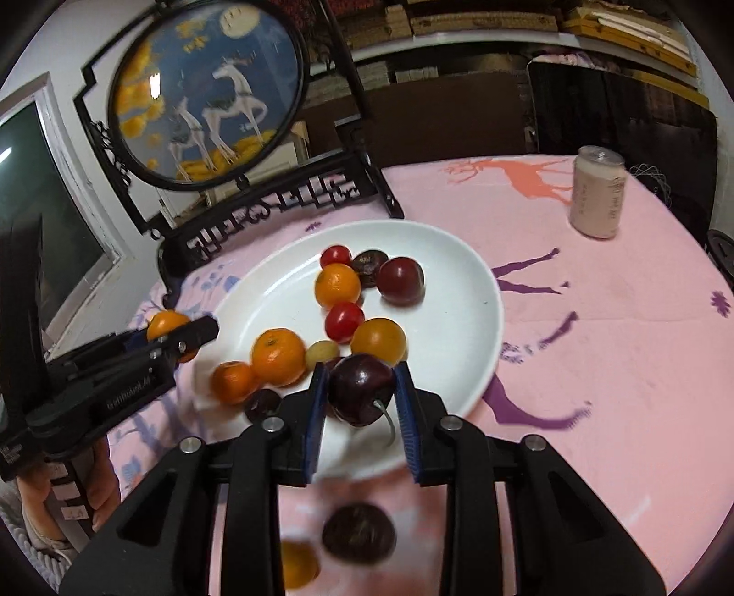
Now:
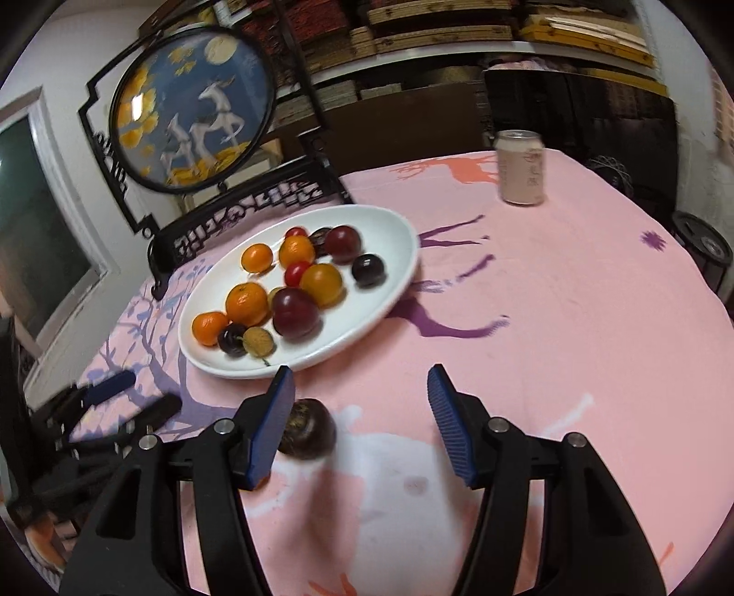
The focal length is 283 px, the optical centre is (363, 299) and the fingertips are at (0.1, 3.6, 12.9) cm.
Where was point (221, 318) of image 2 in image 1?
[246, 371]
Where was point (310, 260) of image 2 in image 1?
[356, 298]
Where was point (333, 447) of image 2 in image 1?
[391, 552]
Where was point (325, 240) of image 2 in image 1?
[376, 272]
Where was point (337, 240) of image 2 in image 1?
[394, 278]
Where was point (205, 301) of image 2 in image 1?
[224, 336]
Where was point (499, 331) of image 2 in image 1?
[581, 422]
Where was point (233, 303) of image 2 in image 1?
[262, 359]
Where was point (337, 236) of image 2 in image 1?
[395, 272]
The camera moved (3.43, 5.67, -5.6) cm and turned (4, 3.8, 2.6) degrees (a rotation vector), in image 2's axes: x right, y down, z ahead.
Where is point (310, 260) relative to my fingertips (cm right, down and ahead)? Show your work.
In image 1: (356, 298)
Lens distortion: small
Without the rotation = (356, 298) rotated by (-4, -3.8, -2.6) degrees = (338, 319)
Parallax in y = 319 - 260 = 59 px
Pixels from centre = 319 - 299 = 20 px
Depth = (focal length * move down - pixels from centre * move ahead) / parallax = (283 * 5.67 - 20 * (-5.6)) / 59 = (1604.61 - (-112)) / 59 = 1716.61 / 59 = 29.1 cm
Right of the camera = (x - centre x) * depth / focal length = (310 - 363) * 29.1 / 283 = -5.4 cm
Down from the camera = (y - centre y) * depth / focal length = (260 - 299) * 29.1 / 283 = -4.0 cm
From the fingertips = (right, down, depth) - fingertips = (-5.4, -4.0, 29.1) - (0.1, 3.6, 12.9) = (-5.5, -7.6, 16.2) cm
Would closing now pinch that exact spot? no
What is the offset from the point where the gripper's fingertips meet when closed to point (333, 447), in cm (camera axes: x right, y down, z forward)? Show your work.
In image 1: (391, 552)
Lens distortion: too large to triangulate
Depth ~ 15.8 cm
Right of the camera ~ -1.9 cm
Down from the camera ~ 9.3 cm
From the fingertips = (right, down, depth) - fingertips = (-1.9, 9.3, 15.8) - (0.1, 3.6, 12.9) = (-2.0, 5.7, 2.9) cm
Would closing now pinch that exact spot? no
